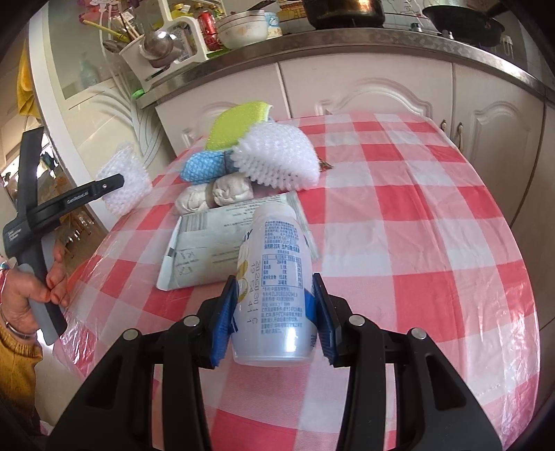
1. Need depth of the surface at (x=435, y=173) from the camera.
20.5 cm
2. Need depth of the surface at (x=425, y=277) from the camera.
12.9 cm
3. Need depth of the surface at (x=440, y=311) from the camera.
10.7 cm
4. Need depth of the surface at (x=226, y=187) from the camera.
22.9 cm
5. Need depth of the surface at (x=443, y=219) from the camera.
15.8 cm
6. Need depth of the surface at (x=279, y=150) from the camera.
19.0 cm
